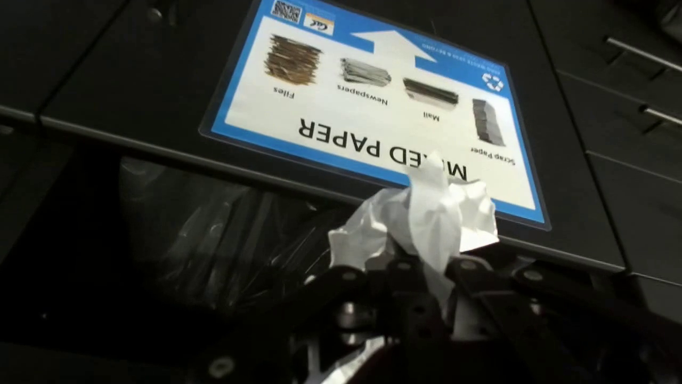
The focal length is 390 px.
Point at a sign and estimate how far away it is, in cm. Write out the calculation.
Location: (354, 95)
Opposite edges: (237, 61), (523, 139)
Span in pixels = sqrt((523 - 237)**2 + (139 - 61)**2) = 296 px
True span ~ 27.9 cm
Depth = focal length * true span / span in pixels = 390 * 27.9 / 296 = 36.8 cm
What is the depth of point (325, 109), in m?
0.32
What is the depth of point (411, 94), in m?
0.37
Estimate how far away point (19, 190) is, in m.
0.23
